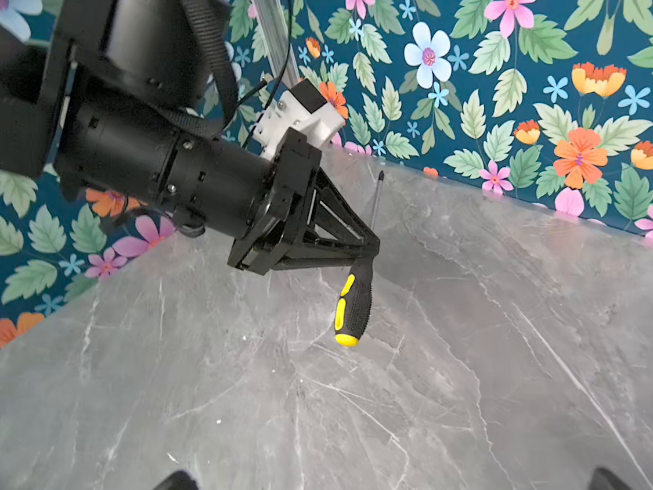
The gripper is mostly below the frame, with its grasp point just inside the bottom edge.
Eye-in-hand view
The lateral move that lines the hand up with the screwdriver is 2.0 cm left.
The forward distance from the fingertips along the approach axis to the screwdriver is 16.9 cm.
